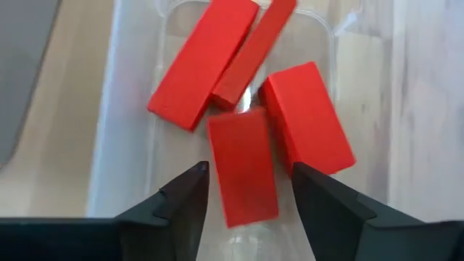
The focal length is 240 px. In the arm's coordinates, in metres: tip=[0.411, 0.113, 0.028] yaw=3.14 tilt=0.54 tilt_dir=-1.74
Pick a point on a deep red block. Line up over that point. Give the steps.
Deep red block: pixel (243, 170)
Where the gripper would land: (252, 173)
Error right in the picture ≈ -0.004 m
Error up in the picture ≈ 0.002 m
Picture right, in the arm's axes = (cos(yaw), sin(yaw)) = (cos(3.14), sin(3.14)) = (-1.000, 0.002)
Picture up, in the arm's axes = (-sin(yaw), cos(yaw)) = (-0.002, -1.000)
Move = error right * picture right + error up * picture up = -0.004 * (-1.000, 0.002) + 0.002 * (-0.002, -1.000) = (0.004, -0.002) m
Target = tip + move = (0.411, 0.113) + (0.004, -0.002) = (0.415, 0.111) m
Distance to move = sqrt(0.004^2 + (-0.002)^2) = 0.004 m
Lined up before the move (within 0.02 m)? 0.004 < 0.02, so yes
